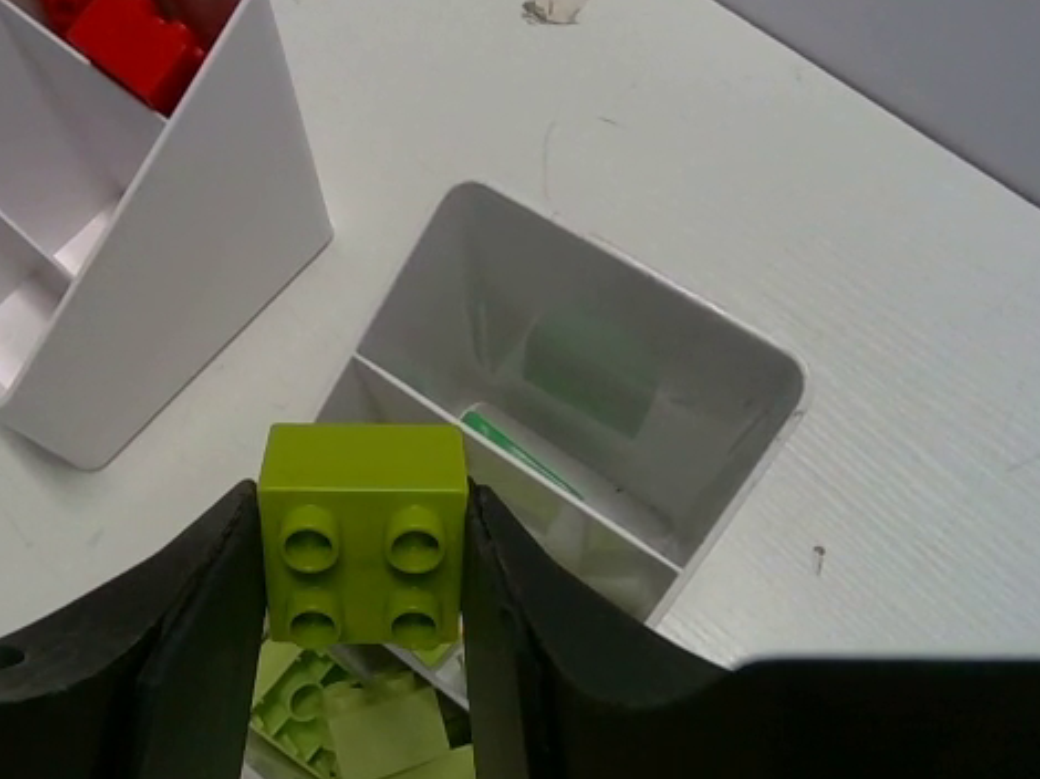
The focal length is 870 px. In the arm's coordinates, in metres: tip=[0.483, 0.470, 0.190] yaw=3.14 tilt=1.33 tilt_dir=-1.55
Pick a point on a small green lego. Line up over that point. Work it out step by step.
Small green lego: pixel (361, 501)
Where the gripper would land: (366, 505)
Offset right in the picture: about 0.002 m
Offset up in the picture: about -0.006 m
Picture right, in the arm's axes = (cos(yaw), sin(yaw)) = (cos(3.14), sin(3.14)) = (-1.000, 0.002)
Picture up, in the arm's axes = (-sin(yaw), cos(yaw)) = (-0.002, -1.000)
Move = offset right * picture right + offset up * picture up = 0.002 * (-1.000, 0.002) + (-0.006) * (-0.002, -1.000) = (-0.002, 0.006) m
Goal = tip + move = (0.483, 0.470) + (-0.002, 0.006) = (0.481, 0.476) m
Length of the move = sqrt((-0.002)^2 + 0.006^2) = 0.006 m
Lined up before moving (within 0.02 m)? 0.006 < 0.02, so yes
